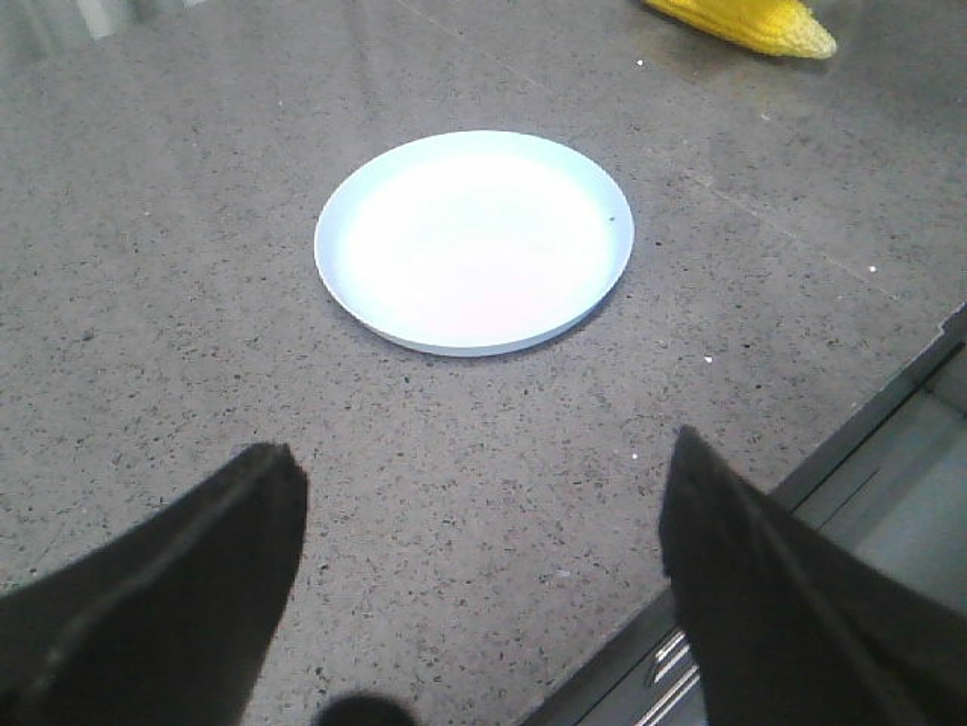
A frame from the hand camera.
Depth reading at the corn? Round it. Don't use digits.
twenty-one inches
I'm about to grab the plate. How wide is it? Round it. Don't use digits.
seven inches
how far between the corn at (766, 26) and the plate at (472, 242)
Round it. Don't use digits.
eleven inches
